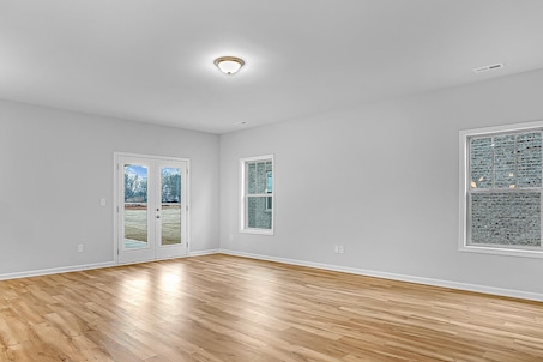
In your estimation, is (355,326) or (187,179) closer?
(355,326)

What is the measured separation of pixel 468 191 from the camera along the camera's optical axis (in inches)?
193

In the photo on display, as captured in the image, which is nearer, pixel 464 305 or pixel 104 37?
pixel 104 37

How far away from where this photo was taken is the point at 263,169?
25.0 ft

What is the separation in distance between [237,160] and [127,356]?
18.3 feet

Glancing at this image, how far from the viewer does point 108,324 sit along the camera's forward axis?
3394 mm

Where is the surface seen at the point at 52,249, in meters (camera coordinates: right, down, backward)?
(-3.46, 1.09, -5.79)

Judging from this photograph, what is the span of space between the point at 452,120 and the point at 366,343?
3.34m

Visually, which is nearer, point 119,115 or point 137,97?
point 137,97

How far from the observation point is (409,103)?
17.9ft

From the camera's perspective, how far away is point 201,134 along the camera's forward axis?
26.4 ft

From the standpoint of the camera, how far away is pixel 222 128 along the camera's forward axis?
7.76 m

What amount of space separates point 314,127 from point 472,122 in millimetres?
2478

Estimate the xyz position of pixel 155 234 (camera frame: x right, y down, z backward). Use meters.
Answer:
(-2.25, 1.04, -7.16)

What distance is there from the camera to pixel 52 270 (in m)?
5.76

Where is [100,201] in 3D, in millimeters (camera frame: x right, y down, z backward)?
(-2959, 367, -6405)

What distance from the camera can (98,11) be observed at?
118 inches

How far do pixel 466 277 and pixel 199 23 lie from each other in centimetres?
431

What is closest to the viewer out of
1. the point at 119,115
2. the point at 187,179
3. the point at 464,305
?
the point at 464,305

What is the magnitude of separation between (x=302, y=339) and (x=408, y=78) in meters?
3.34

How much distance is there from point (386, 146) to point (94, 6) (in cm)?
418

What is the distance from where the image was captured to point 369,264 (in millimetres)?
5737

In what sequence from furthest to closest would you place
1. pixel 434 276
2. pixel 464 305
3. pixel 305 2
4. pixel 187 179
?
pixel 187 179, pixel 434 276, pixel 464 305, pixel 305 2
